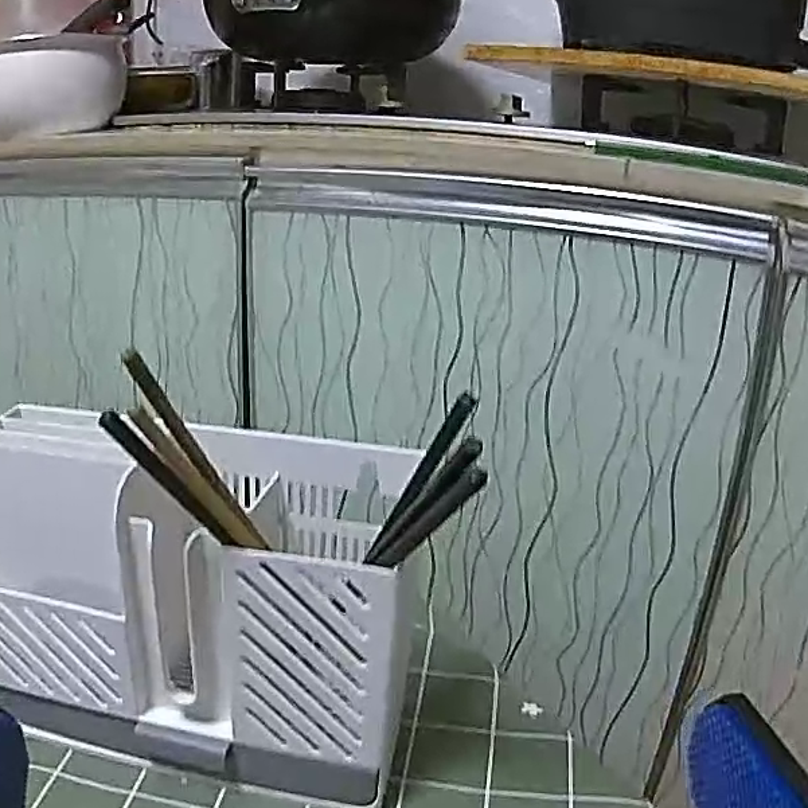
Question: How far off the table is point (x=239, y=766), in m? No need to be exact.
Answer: around 0.02 m

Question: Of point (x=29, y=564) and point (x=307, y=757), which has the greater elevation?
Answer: point (x=29, y=564)

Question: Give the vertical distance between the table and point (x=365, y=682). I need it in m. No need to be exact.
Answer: around 0.10 m

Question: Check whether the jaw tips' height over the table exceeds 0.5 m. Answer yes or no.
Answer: no

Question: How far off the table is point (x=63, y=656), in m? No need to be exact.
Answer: around 0.07 m

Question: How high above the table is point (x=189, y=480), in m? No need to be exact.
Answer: around 0.20 m

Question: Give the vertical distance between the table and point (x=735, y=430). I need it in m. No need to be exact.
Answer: around 0.13 m

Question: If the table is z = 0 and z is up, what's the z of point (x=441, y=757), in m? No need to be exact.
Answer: around 0.00 m

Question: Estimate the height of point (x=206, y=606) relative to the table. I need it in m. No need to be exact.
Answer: around 0.12 m

